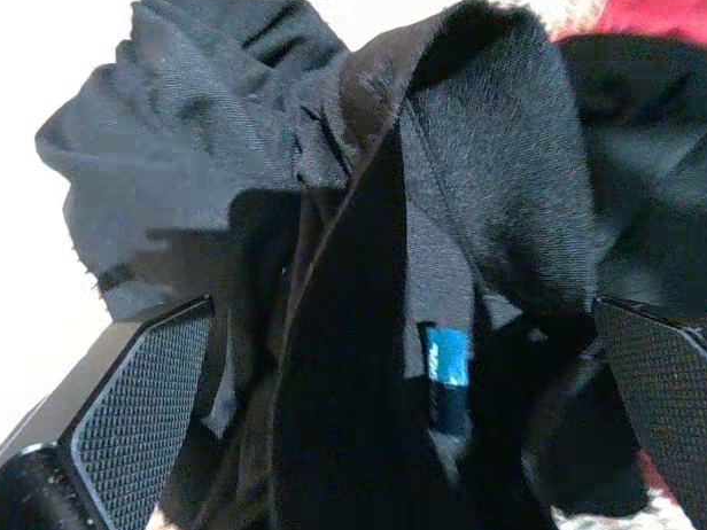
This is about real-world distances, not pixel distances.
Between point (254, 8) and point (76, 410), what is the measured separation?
163mm

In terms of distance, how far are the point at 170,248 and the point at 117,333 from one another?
0.187ft

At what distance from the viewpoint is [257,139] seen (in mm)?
121

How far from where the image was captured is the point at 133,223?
117 mm

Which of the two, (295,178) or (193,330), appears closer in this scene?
(193,330)

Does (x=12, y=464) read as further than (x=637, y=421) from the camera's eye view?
No

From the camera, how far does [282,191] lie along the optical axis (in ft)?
0.397

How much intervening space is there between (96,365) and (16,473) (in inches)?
0.60

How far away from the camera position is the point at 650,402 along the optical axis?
0.218 feet

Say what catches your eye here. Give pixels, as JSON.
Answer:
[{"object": "dark cloth", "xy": [472, 160]}]

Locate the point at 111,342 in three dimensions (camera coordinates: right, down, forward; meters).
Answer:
(-0.033, 0.010, 0.060)

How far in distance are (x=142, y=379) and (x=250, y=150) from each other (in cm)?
7.6

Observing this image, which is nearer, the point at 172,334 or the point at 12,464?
the point at 12,464

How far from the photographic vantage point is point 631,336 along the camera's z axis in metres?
0.071

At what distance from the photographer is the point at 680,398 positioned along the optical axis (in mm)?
61

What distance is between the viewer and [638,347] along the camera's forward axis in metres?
0.069

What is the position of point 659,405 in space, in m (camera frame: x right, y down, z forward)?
(0.044, 0.020, 0.064)

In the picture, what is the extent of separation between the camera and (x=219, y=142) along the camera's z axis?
0.398 ft
